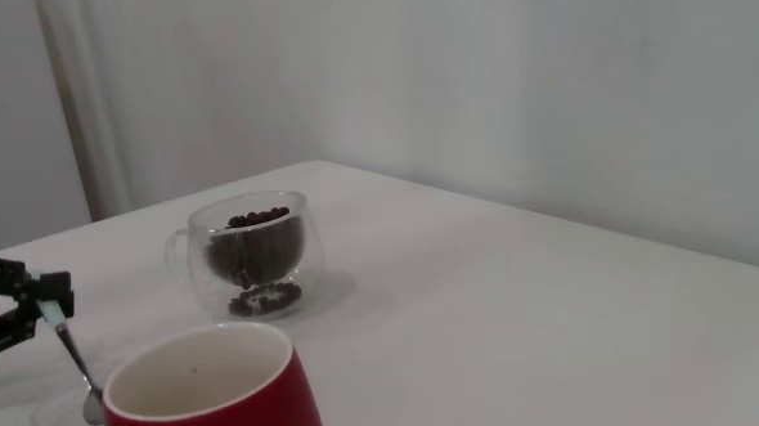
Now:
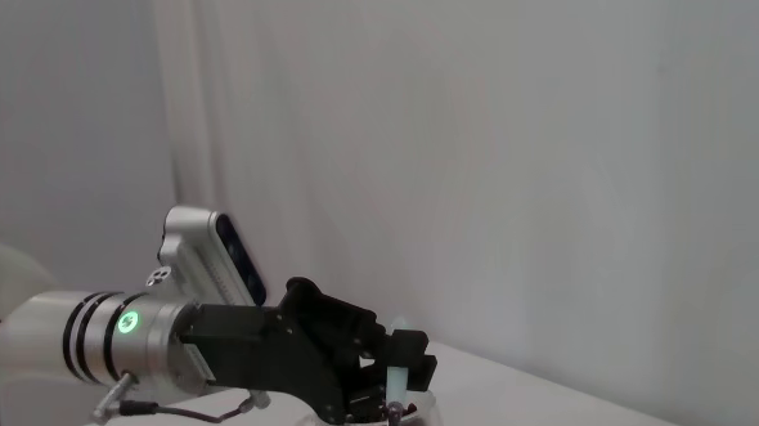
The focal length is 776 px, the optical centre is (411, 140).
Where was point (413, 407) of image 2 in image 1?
[286, 209]
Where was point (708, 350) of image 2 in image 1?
[566, 144]
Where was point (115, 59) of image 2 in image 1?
out of view
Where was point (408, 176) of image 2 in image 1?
out of view
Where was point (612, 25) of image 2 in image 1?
out of view
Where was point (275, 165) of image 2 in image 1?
out of view
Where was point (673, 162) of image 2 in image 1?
out of view
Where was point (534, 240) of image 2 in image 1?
[410, 53]
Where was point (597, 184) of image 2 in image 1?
out of view
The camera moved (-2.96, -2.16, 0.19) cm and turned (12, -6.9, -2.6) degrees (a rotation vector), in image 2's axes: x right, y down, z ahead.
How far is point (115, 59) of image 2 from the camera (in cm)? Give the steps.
In image 1: out of view, so can't triangulate
Depth by eye: about 162.5 cm
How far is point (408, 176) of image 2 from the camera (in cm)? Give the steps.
In image 1: out of view, so can't triangulate
Depth by eye: about 101.5 cm
